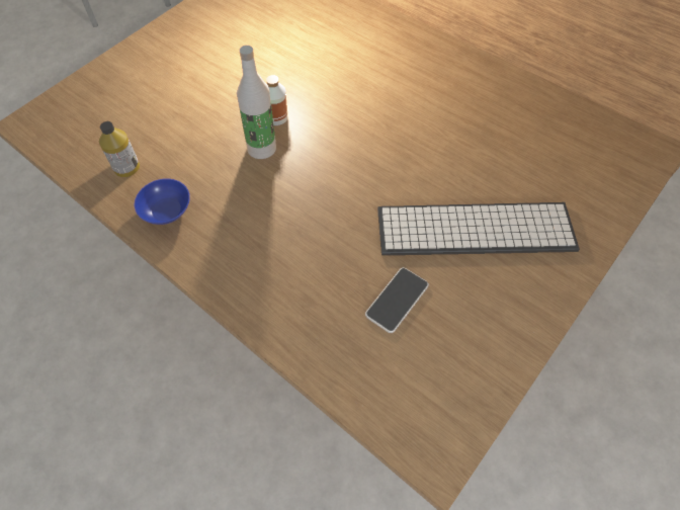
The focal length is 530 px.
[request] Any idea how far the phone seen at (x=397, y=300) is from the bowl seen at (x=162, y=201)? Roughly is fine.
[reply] Approximately 0.6 metres
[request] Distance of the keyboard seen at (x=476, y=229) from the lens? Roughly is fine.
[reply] Approximately 1.2 metres
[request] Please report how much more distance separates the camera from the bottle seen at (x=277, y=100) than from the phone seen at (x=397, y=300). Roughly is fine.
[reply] Approximately 0.2 metres
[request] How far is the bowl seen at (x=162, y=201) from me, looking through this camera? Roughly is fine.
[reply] Approximately 1.3 metres
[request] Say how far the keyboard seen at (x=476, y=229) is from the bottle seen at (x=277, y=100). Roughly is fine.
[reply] Approximately 0.6 metres
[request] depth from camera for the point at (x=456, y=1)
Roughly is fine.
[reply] Approximately 1.5 metres
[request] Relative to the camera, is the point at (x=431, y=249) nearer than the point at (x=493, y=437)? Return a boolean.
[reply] False
